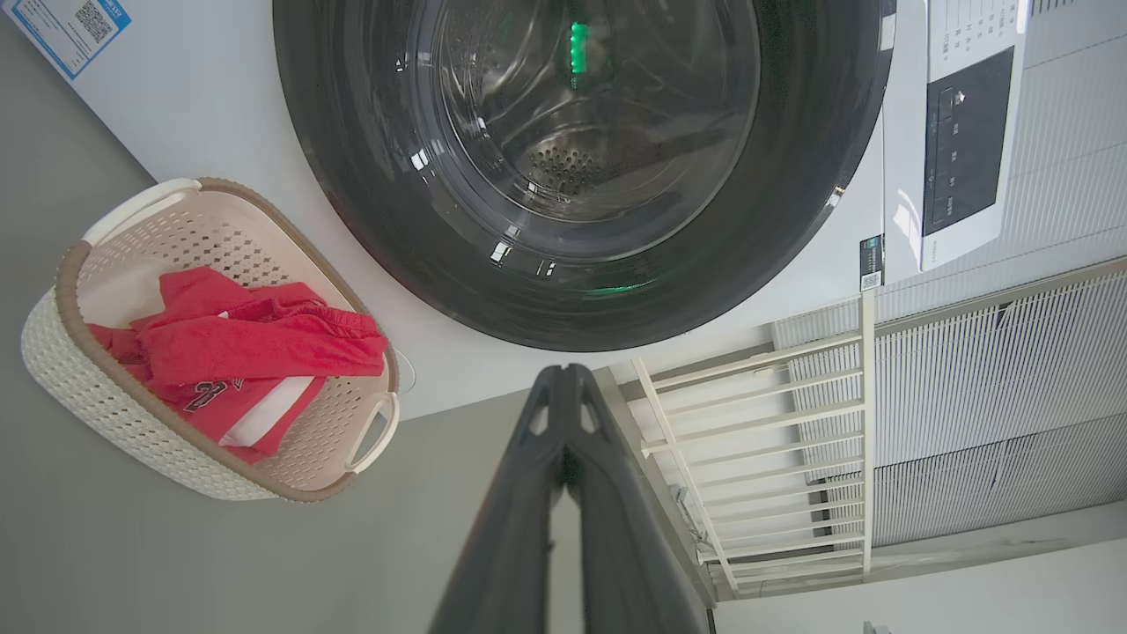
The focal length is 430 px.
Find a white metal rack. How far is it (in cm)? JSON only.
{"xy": [756, 422], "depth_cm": 165.5}
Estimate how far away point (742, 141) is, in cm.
39.7
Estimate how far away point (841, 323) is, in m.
1.42
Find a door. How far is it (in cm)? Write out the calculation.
Location: (811, 177)
Edges: (315, 176), (852, 176)
Size in the image = 852 - 315 = 537 px
Actual size: about 46.3 cm
Depth = focal length * actual size / size in the image = 430 * 46.3 / 537 = 37.1 cm
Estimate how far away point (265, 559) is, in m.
0.46
